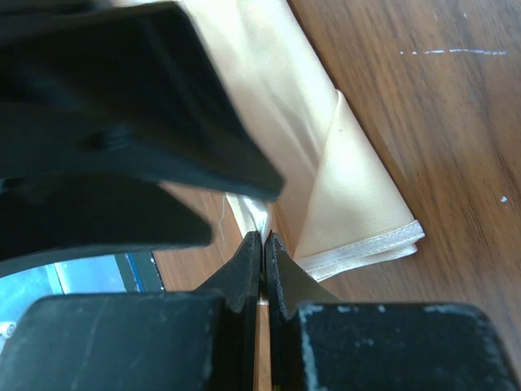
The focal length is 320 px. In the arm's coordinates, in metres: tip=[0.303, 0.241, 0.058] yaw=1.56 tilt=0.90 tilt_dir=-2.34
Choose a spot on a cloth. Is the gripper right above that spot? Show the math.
Cloth: pixel (358, 204)
Spot straight below the gripper: (313, 216)
Gap right in the picture ~ 0.024 m
Gap up in the picture ~ 0.012 m
Picture right, in the arm's axes = (cos(yaw), sin(yaw)) = (cos(1.56), sin(1.56)) = (0.011, 1.000)
Picture up, in the arm's axes = (-sin(yaw), cos(yaw)) = (-1.000, 0.011)
Move = gap right * picture right + gap up * picture up = 0.024 * (0.011, 1.000) + 0.012 * (-1.000, 0.011) = (-0.012, 0.024) m
Target = tip + move = (0.303, 0.241) + (-0.012, 0.024) = (0.291, 0.265) m
Length of the move = sqrt((-0.012)**2 + 0.024**2) = 0.027 m
Lined up (within 0.02 m)? 0.027 >= 0.02, so no
